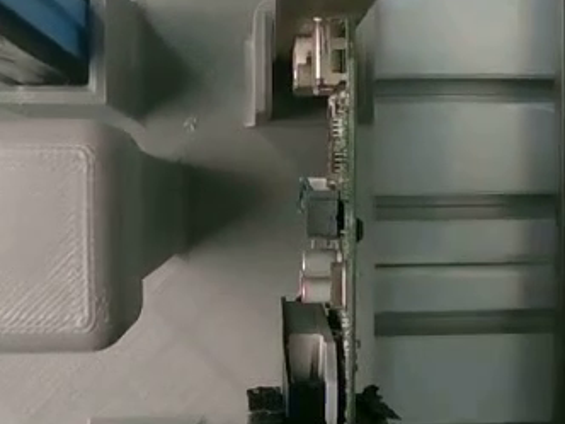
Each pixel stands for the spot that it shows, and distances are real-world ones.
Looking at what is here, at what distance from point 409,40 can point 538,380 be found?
12.4cm

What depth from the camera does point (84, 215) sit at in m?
0.08

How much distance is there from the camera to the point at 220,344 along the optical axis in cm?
22.2

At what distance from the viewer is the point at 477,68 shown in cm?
22.6

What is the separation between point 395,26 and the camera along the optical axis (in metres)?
0.23

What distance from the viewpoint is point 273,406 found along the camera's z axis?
13.9cm

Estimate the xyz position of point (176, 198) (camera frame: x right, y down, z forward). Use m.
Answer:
(-0.032, -0.004, 0.205)

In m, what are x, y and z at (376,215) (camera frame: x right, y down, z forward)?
(0.032, 0.001, 0.227)

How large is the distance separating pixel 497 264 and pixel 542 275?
16 millimetres

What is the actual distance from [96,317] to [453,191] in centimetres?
16.8

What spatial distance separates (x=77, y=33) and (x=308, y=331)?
0.317 ft

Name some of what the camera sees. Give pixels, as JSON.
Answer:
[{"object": "gpu", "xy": [331, 244]}]

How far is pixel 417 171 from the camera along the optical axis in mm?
227

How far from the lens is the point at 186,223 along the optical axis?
0.22 metres

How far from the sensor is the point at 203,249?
22.1 cm
